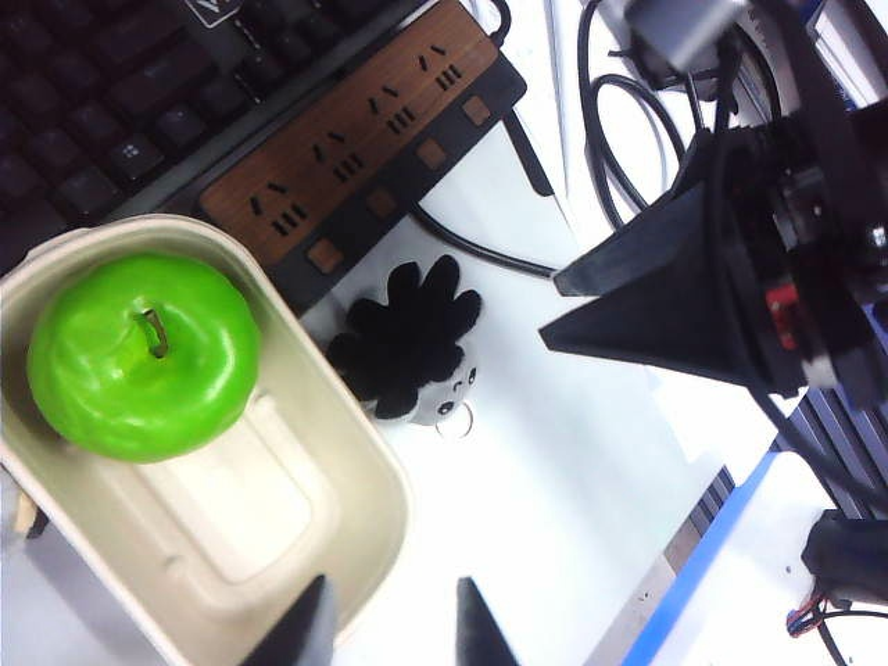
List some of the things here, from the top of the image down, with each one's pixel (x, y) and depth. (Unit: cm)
1. black keyboard: [108, 108], 25.4 cm
2. brown wooden power strip: [275, 197], 29.1 cm
3. black plush keychain: [408, 357], 29.3 cm
4. green apple: [144, 357], 22.1 cm
5. beige plastic container: [206, 550], 28.0 cm

